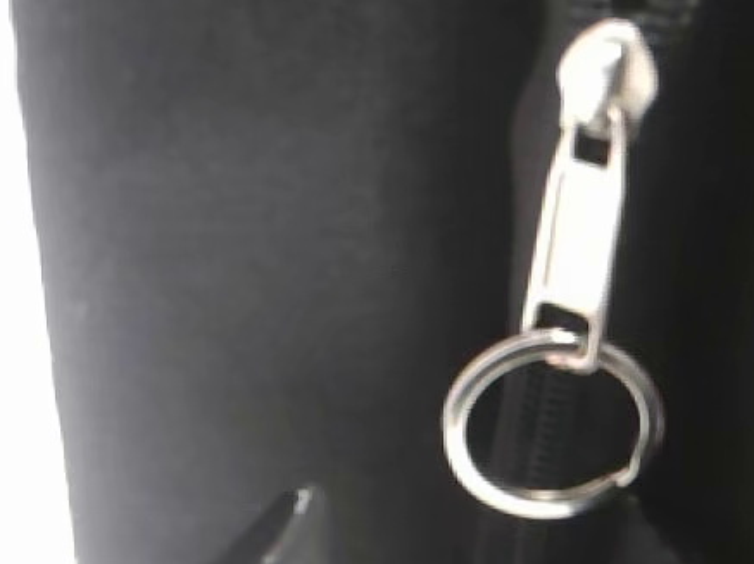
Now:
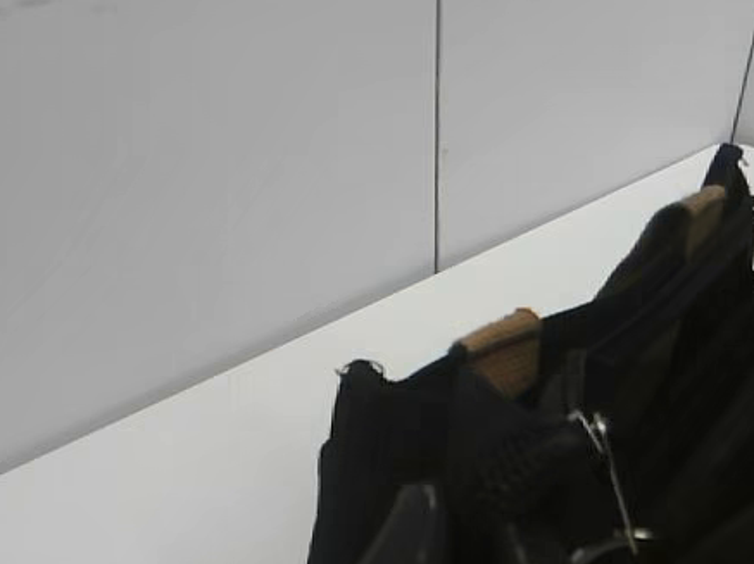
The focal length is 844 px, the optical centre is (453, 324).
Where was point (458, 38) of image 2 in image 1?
out of view
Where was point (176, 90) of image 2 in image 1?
out of view
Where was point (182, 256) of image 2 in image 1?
out of view
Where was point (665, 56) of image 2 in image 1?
out of view
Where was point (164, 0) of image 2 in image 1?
out of view
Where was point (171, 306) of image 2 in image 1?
out of view
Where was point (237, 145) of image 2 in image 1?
out of view
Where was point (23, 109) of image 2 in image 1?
out of view
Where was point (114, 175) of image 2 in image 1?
out of view
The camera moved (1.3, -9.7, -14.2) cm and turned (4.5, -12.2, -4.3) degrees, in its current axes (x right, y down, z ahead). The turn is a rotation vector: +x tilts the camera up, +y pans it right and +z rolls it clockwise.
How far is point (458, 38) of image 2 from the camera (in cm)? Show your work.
Same point in image 1: out of view, so can't triangulate
Depth by eye ≈ 54.3 cm
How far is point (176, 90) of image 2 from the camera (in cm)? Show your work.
Same point in image 1: out of view, so can't triangulate
Depth by eye ≈ 42.9 cm
